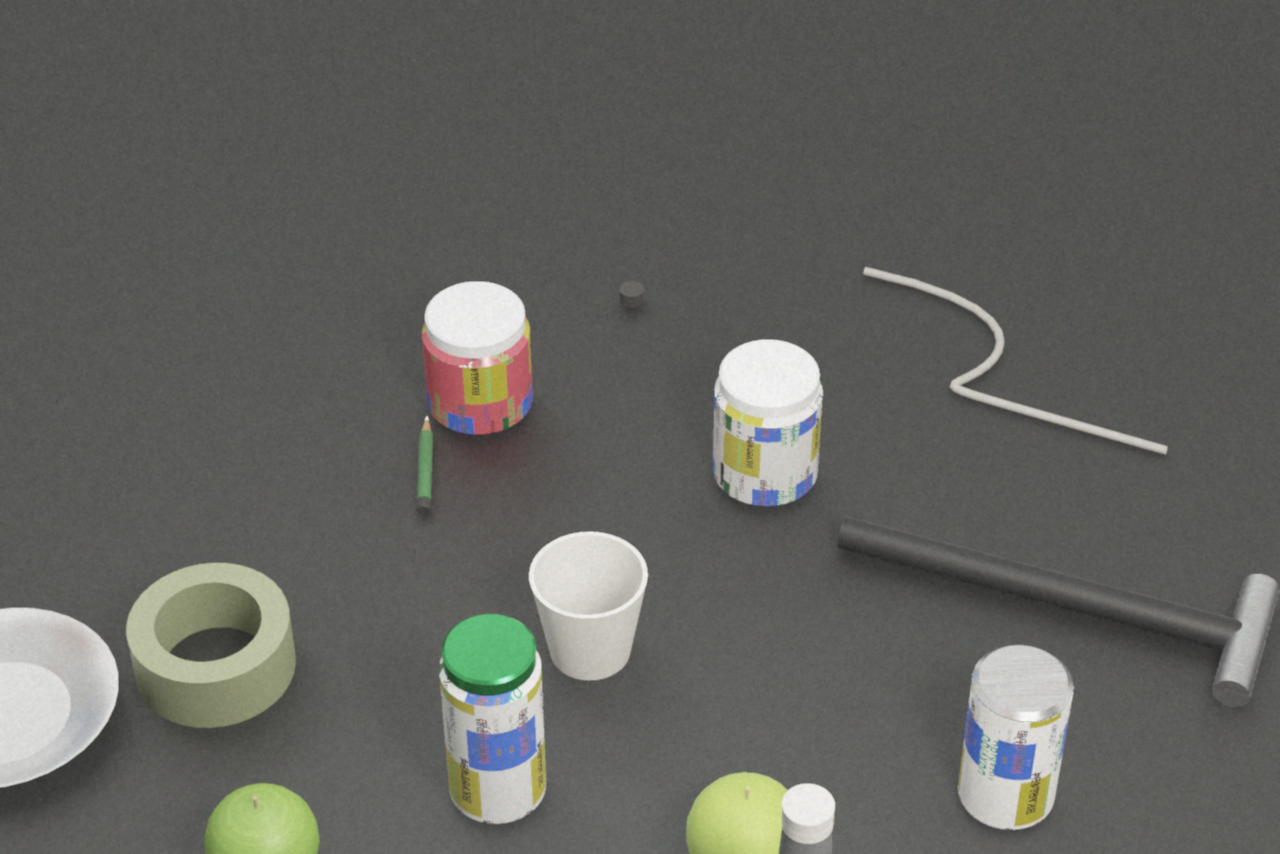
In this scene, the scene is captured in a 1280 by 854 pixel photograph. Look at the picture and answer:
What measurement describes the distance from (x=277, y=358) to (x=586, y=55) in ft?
1.605

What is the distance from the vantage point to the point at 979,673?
1692mm

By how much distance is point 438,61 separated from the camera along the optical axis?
2.401 m

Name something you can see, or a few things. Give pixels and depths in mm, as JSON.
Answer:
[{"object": "jar", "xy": [493, 718], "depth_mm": 1673}]

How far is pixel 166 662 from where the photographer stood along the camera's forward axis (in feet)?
5.902

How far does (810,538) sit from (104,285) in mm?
652

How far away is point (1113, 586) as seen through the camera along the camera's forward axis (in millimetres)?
1914

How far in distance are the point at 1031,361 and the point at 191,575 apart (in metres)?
0.703

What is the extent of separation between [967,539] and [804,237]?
376 millimetres

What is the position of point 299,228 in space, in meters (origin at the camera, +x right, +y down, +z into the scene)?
(-0.294, -0.171, 2.223)

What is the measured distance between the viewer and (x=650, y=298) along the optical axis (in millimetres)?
2154

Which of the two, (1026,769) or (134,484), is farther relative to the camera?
(134,484)

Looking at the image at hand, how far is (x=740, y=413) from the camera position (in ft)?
6.291

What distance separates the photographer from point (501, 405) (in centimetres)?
201.2

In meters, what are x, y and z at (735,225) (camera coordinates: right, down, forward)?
(0.083, -0.174, 2.224)

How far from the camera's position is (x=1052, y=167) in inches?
89.85

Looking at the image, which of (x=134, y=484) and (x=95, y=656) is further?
(x=134, y=484)

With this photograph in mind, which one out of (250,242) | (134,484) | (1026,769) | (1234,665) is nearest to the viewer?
(1026,769)
